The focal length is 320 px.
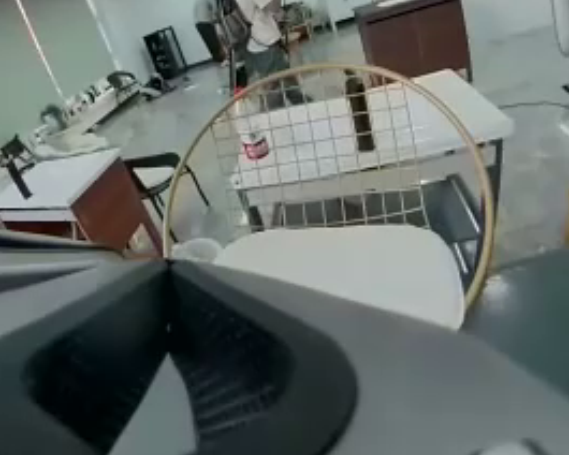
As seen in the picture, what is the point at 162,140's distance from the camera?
10.653 ft

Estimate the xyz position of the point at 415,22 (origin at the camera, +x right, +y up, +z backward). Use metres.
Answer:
(1.057, 1.373, -2.106)

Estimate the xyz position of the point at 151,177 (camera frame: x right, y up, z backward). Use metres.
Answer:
(-0.718, 0.250, -1.679)

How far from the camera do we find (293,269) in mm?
587

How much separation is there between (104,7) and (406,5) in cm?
488.2

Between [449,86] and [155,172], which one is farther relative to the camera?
[155,172]

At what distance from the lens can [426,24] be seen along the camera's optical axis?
2.112 metres

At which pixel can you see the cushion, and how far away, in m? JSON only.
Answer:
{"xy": [351, 267], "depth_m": 0.560}

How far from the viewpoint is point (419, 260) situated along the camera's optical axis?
1.732 ft

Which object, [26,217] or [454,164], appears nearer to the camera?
[454,164]

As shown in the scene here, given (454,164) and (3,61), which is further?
(3,61)

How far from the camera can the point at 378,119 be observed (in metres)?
0.853

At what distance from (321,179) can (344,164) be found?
6.7 cm

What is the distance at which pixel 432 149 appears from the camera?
755 millimetres

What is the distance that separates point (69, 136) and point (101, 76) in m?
1.821

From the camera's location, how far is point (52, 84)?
3.538 m

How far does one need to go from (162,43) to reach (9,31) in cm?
255.5

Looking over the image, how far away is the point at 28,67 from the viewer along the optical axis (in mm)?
3063
